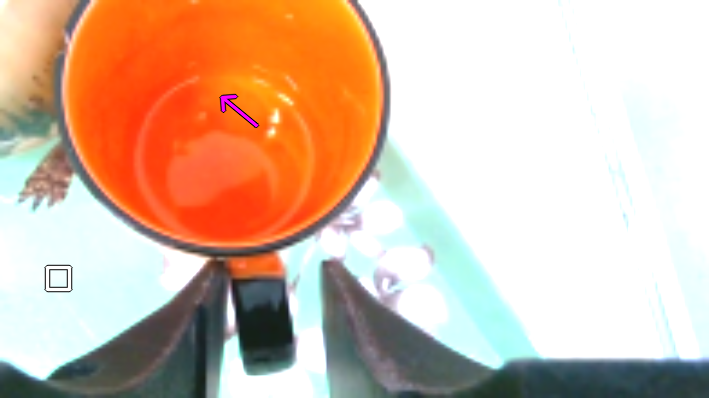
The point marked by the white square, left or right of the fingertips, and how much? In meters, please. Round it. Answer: Left: 0.09m.
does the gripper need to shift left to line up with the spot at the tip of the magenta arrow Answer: Yes.
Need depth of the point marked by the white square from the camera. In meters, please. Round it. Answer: 0.21m.
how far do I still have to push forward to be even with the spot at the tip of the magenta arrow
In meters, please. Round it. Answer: 0.04m.
